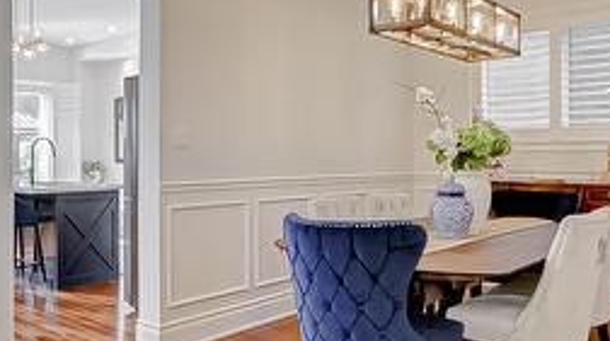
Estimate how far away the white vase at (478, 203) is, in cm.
327.9
